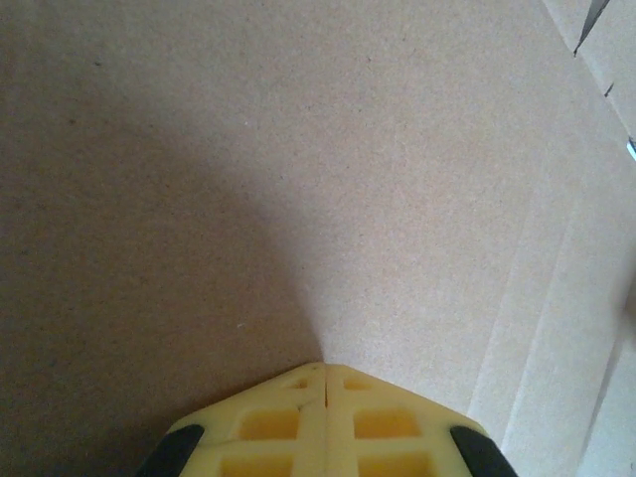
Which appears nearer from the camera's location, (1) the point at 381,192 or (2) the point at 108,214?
(2) the point at 108,214

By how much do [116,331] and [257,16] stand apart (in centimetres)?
5.8

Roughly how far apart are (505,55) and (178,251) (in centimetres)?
11.5

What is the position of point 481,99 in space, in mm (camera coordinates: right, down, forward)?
(50, -42, 117)

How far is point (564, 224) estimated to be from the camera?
7.21 inches

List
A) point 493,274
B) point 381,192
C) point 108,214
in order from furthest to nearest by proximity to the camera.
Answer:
1. point 493,274
2. point 381,192
3. point 108,214

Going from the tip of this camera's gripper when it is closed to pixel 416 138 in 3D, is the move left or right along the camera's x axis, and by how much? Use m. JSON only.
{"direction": "right", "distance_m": 0.025}

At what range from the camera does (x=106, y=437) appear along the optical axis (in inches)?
2.64

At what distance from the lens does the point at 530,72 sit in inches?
5.24

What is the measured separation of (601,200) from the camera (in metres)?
0.21

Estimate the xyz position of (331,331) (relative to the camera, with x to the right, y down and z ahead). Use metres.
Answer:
(0.004, 0.022, 0.096)

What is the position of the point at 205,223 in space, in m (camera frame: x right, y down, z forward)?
(-0.020, -0.003, 0.070)

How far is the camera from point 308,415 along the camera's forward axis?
68 millimetres

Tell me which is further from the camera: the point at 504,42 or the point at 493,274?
the point at 493,274

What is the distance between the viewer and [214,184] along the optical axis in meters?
0.07

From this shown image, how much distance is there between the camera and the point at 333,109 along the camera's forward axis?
0.268 feet

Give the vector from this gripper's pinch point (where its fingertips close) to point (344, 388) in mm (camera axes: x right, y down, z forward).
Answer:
(4, -5, -16)

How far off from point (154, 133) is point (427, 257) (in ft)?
0.27

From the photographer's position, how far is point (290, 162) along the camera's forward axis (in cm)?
7.8

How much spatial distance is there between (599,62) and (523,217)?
8.4cm

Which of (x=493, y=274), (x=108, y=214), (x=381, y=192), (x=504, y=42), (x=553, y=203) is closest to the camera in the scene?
(x=108, y=214)

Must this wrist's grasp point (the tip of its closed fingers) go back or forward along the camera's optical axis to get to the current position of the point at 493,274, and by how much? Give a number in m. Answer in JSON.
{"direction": "forward", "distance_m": 0.052}

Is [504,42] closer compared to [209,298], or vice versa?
[209,298]

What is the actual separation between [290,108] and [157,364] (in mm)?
53

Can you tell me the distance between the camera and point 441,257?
12.1 centimetres

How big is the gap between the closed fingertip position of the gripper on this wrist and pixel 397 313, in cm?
3.2

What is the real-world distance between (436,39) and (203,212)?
0.07 metres
